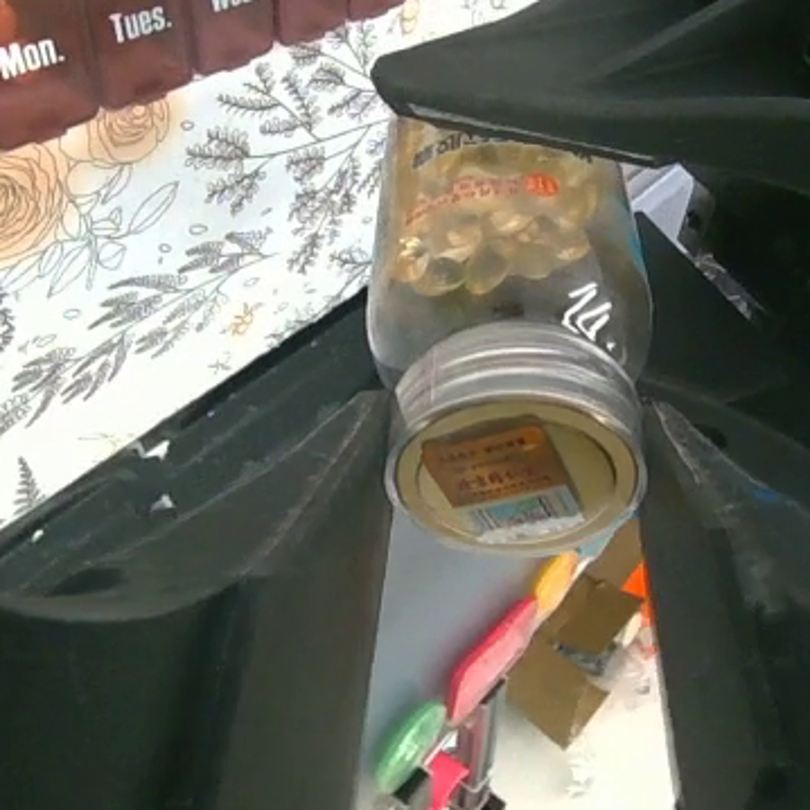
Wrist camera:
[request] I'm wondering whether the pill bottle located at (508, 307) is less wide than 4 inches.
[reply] yes
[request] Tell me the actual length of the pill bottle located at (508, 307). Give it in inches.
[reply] Around 2.8 inches long.
